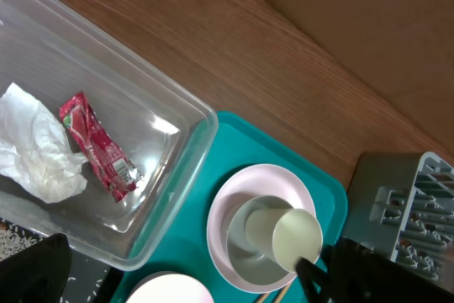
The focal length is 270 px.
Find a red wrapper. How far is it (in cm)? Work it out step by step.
Position in the image: (97, 146)
Opposite edges: (67, 102), (129, 191)
Apparent span = sqrt((129 - 67)^2 + (191 - 102)^2) = 108 px
True span ≈ 12.8 cm
Distance = focal length * true span / apparent span = 270 * 12.8 / 108 = 32.0 cm
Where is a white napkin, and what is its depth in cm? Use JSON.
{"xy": [26, 151], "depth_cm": 28.7}
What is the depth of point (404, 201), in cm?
39.7
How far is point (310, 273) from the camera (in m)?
0.227
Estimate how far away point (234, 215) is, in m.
0.383
